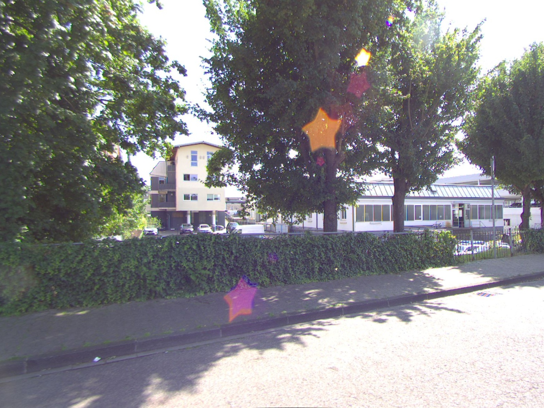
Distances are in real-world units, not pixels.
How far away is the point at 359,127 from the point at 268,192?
3.11 metres

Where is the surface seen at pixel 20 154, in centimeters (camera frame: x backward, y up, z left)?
(-542, 72, 382)

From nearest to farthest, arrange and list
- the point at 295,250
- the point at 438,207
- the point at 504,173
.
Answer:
the point at 295,250
the point at 504,173
the point at 438,207

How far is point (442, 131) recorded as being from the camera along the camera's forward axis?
10119 mm

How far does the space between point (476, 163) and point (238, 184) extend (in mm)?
9494

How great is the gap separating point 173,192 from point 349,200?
61645 mm

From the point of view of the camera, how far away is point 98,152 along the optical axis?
27.9 feet

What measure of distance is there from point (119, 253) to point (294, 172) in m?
4.35

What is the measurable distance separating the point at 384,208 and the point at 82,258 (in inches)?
1526

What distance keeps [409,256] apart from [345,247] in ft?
7.18

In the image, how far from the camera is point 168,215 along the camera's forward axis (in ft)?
220

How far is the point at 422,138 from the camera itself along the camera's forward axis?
10.0 metres

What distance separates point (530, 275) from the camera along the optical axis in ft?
25.9

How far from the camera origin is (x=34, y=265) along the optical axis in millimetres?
5366

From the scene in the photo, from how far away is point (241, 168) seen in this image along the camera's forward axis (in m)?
11.1

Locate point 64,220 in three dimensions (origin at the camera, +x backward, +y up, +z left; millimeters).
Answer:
(-8196, -372, 4828)

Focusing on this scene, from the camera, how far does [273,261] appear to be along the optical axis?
700cm

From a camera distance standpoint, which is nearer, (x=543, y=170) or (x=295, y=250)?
(x=295, y=250)

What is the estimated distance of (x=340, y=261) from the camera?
307 inches

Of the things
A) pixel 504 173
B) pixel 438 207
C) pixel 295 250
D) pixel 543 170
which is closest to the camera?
pixel 295 250

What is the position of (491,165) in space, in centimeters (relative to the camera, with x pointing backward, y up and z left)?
(-1042, 120, -714)

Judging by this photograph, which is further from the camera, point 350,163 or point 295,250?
point 350,163

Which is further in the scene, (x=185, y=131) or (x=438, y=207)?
(x=438, y=207)
